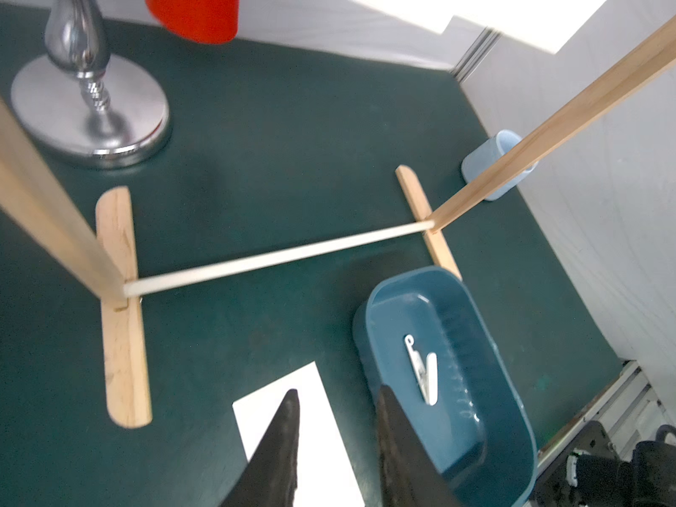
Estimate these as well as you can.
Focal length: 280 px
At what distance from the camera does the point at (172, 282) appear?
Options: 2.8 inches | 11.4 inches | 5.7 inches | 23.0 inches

11.4 inches

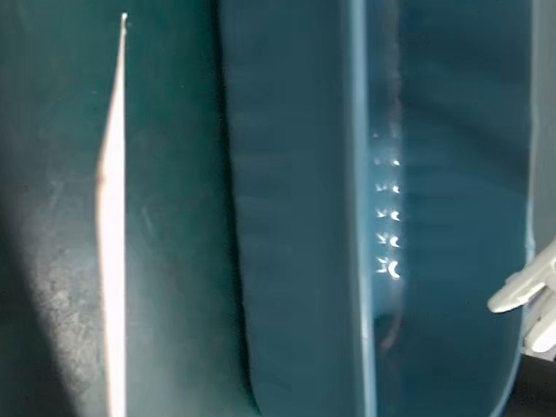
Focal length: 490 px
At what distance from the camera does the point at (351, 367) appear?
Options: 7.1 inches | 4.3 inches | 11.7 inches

7.1 inches

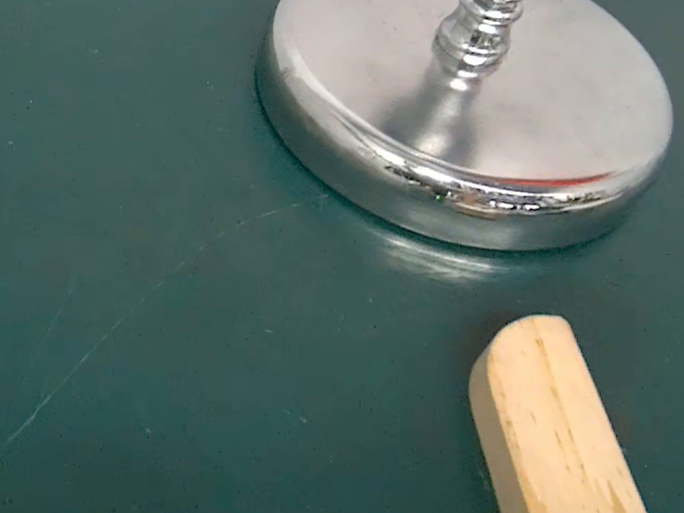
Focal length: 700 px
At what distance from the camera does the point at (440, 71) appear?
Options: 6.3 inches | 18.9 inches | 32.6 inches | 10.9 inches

10.9 inches

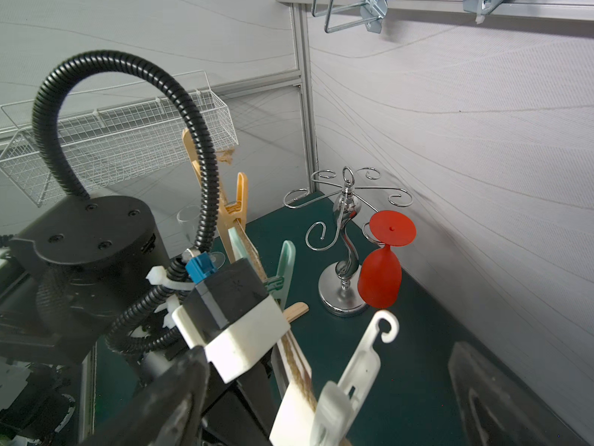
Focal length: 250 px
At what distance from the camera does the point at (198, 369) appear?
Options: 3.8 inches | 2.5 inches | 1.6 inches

3.8 inches

